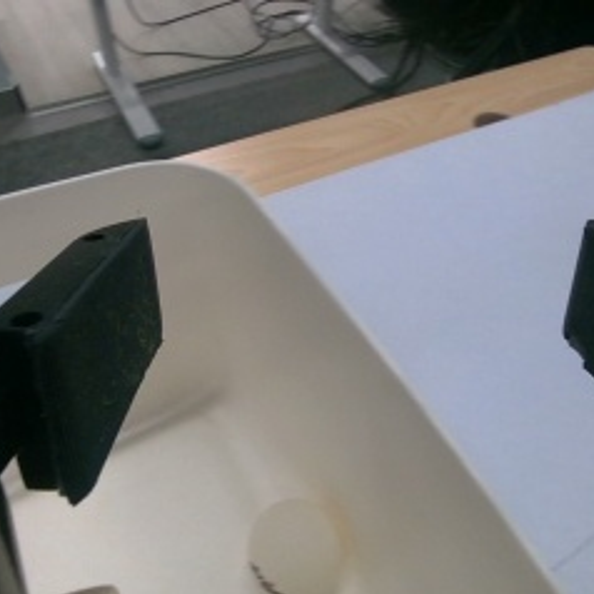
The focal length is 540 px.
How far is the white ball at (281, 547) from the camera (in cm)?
23.3
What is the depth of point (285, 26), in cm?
212.0
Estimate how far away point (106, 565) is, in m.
0.239
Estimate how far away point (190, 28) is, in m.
2.055
